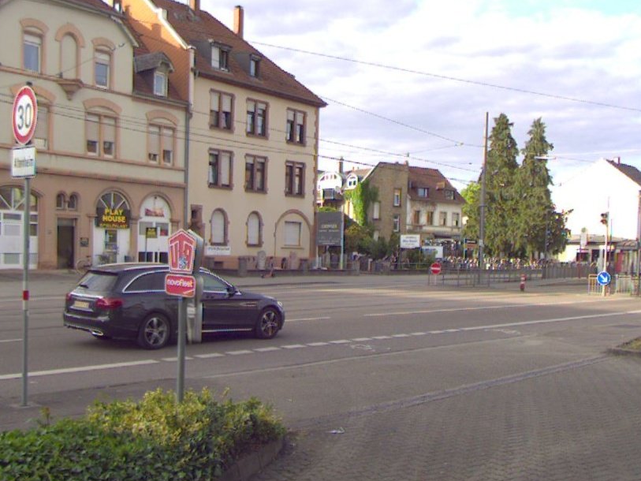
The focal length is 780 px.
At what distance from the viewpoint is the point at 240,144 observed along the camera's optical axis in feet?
159

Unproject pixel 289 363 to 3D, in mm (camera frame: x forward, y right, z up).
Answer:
(12174, -497, -1862)

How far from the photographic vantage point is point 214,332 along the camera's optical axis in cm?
1536

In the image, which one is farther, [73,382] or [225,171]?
[225,171]

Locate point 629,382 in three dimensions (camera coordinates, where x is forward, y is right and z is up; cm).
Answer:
(1043, 409, -182)

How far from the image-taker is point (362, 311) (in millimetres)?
21317

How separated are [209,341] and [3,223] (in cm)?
2535

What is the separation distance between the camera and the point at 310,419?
26.6 ft

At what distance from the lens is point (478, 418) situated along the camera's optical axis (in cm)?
813

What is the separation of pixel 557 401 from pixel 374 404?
2092 millimetres

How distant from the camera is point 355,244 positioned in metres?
65.4

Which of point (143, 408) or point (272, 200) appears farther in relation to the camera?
point (272, 200)

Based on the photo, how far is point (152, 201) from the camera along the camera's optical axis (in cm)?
4305

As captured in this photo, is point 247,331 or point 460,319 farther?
point 460,319

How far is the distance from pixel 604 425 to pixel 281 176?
44.5 metres

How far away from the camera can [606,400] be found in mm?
8925

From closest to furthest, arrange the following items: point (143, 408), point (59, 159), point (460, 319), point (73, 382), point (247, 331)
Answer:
point (143, 408)
point (73, 382)
point (247, 331)
point (460, 319)
point (59, 159)

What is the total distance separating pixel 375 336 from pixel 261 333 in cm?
242

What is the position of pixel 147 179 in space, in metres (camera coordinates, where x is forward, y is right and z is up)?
(42.51, -9.53, 3.24)

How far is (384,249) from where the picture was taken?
62.2m

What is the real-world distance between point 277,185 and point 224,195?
16.1 feet

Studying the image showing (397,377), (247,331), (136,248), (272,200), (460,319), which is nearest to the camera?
(397,377)

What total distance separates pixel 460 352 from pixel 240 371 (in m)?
4.55
